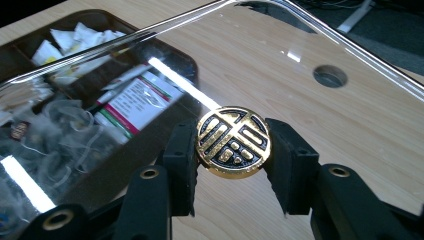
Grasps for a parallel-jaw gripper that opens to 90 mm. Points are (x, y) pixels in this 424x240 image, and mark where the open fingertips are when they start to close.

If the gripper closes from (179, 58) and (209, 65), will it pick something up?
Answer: No

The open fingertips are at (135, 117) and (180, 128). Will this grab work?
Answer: Yes

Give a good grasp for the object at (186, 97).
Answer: [[153, 106], [189, 115]]

